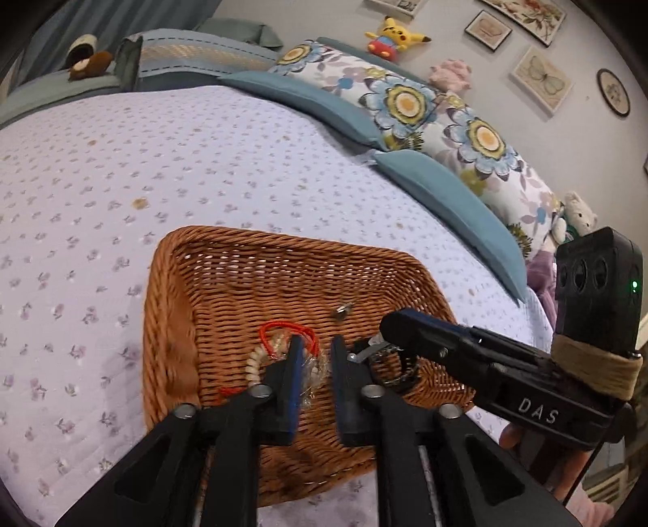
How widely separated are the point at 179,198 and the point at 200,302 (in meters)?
0.16

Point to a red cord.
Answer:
(280,330)

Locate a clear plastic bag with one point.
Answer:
(314,371)

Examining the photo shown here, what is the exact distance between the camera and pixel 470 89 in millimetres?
735

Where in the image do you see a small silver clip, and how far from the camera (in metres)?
[342,311], 0.234 metres

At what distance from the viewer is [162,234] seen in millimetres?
224

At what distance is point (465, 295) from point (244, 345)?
46.3 cm

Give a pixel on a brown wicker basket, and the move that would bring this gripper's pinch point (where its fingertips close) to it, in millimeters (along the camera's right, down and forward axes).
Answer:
(227, 283), offset (-79, -29, 76)

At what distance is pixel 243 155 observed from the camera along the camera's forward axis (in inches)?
15.99

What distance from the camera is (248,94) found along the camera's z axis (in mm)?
665

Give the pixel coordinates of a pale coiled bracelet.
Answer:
(254, 367)

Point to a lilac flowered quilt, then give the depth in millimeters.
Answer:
(161, 154), 304 millimeters

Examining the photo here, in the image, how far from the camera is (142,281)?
183mm

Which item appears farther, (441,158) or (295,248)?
(441,158)

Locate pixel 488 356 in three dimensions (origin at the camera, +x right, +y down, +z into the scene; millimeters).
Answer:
(73, 34, 86)

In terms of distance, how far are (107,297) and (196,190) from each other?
18.8 centimetres

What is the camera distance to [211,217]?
0.27 meters

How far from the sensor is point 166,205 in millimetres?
250

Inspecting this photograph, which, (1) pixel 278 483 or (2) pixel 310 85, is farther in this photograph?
(2) pixel 310 85

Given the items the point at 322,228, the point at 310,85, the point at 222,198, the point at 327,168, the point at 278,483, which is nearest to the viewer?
the point at 278,483

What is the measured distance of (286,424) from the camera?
0.07m

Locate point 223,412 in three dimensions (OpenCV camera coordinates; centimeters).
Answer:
(-3.2, 4.4, 7.0)

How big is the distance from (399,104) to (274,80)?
0.46m
